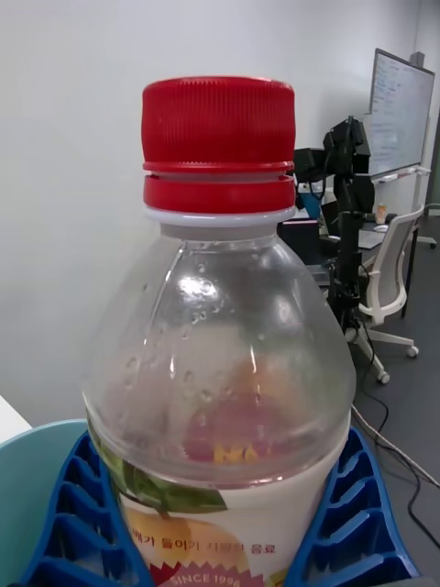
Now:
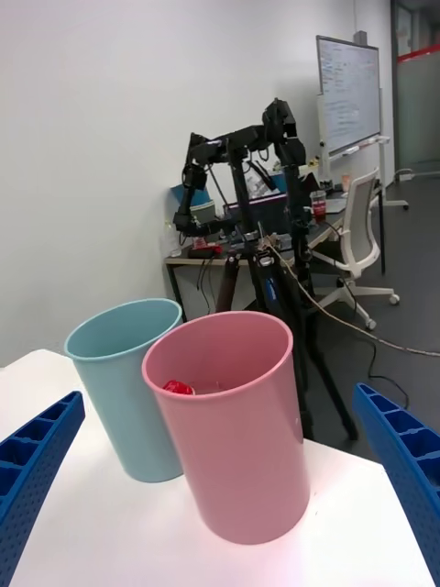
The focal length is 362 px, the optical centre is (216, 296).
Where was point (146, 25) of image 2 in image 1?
[191, 3]
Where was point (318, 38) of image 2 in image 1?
[377, 51]
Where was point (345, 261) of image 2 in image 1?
[368, 304]
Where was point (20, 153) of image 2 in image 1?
[18, 127]
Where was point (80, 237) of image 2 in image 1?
[75, 233]
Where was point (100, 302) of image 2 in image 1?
[87, 309]
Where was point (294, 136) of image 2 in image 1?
[365, 172]
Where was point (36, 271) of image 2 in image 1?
[16, 267]
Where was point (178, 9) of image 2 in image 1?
out of view
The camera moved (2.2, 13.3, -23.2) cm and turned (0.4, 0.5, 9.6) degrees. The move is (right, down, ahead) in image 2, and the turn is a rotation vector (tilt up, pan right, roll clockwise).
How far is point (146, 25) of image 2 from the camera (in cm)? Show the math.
In image 1: (191, 3)
Lens distortion: too large to triangulate
Estimated depth ~ 188.3 cm
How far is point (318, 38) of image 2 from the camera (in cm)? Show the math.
In image 1: (377, 51)
Lens distortion: too large to triangulate
Estimated depth ~ 283.2 cm
